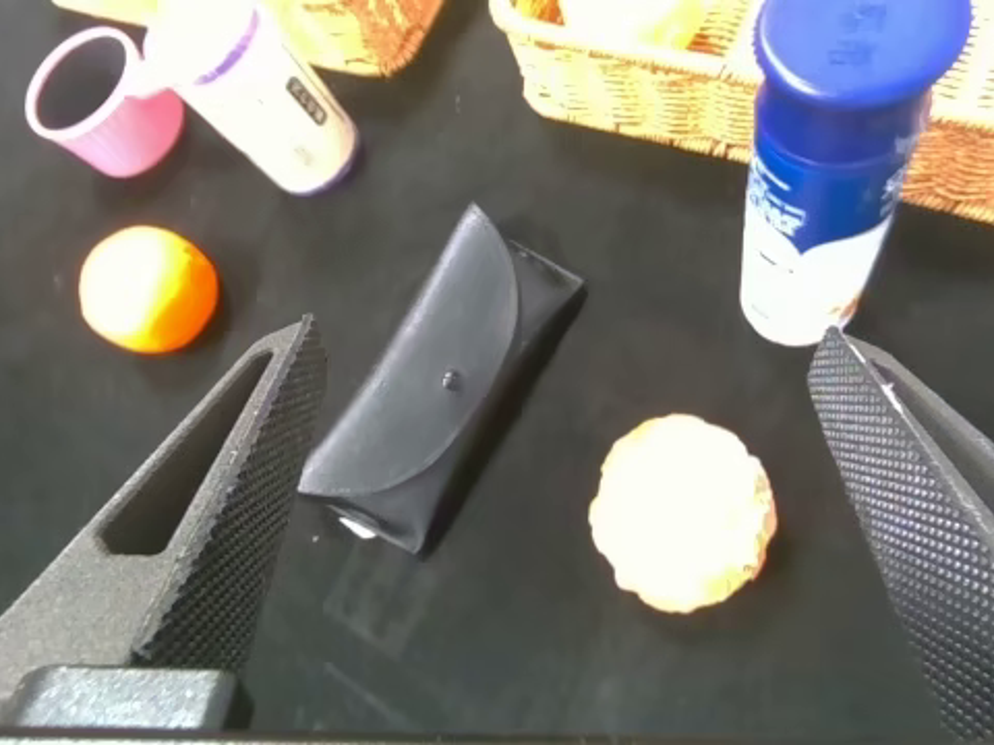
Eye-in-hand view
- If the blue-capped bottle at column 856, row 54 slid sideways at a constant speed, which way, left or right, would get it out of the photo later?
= left
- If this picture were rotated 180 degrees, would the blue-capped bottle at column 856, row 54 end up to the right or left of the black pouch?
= left
